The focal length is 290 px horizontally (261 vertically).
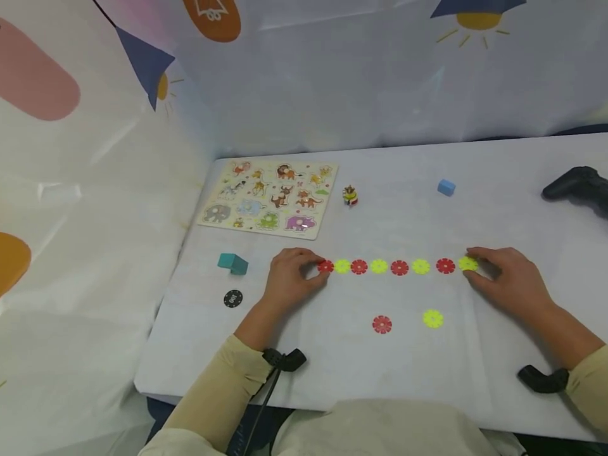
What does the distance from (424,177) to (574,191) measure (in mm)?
268

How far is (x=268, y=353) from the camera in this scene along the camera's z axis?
45.6 centimetres

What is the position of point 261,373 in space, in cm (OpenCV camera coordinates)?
(-6.3, 24.4, 44.5)

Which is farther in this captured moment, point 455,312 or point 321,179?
point 321,179

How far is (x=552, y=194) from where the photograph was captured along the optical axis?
508 millimetres

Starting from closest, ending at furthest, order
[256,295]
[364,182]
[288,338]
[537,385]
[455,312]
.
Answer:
[537,385] < [455,312] < [288,338] < [256,295] < [364,182]

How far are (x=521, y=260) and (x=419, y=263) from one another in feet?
0.529

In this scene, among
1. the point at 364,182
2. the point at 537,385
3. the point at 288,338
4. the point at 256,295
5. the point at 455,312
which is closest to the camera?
the point at 537,385

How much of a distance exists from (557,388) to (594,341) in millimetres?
85

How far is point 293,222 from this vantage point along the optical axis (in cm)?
63.7

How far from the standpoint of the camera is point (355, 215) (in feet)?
2.000

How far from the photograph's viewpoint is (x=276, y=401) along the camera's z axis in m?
0.476

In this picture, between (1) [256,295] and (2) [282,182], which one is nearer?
(1) [256,295]

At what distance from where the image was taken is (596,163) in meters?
0.509

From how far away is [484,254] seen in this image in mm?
455

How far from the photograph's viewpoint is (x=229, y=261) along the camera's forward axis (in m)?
0.569

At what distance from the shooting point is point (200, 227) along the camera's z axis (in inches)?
27.56

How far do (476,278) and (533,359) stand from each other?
14.9cm

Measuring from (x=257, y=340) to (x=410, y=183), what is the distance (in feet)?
1.500

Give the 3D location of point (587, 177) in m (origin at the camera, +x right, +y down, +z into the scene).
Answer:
(0.510, -0.103, 0.478)

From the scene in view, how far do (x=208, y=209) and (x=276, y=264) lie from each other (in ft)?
0.910

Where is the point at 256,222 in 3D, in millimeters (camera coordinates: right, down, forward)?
(-105, -15, 660)

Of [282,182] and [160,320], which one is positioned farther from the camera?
[282,182]
